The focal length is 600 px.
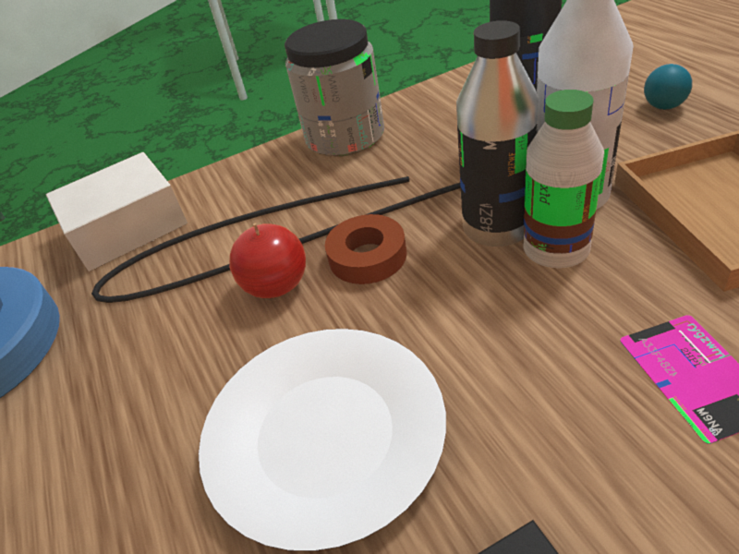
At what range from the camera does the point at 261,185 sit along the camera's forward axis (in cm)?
60.6

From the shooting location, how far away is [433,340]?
0.426 m

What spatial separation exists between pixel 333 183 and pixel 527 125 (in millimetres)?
226

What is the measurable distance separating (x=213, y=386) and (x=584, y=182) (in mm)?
295

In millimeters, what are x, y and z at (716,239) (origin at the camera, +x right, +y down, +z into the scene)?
(263, -28, 452)

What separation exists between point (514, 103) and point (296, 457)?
0.900 ft

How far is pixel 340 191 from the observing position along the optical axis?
567 mm

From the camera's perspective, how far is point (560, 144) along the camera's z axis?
0.395m

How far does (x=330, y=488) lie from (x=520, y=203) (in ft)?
0.835

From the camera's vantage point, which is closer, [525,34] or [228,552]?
[228,552]

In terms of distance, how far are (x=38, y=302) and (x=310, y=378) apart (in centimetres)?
23.5

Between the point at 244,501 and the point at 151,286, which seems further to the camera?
the point at 151,286

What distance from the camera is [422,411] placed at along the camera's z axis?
1.215 feet

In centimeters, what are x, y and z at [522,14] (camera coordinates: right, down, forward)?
(12.5, -21.5, 48.6)

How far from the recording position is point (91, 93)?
7.940 ft

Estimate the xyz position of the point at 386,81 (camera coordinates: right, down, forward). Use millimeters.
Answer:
(60, -690, 2102)

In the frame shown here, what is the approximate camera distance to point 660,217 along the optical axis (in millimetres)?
468

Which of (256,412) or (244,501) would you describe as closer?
(244,501)

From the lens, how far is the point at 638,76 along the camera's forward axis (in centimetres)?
65.1

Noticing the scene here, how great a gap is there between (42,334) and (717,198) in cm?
55.0

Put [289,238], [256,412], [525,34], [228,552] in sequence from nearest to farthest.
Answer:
[228,552], [256,412], [289,238], [525,34]

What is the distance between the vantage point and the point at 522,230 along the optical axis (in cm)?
48.1

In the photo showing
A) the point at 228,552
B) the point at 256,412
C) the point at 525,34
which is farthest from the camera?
the point at 525,34
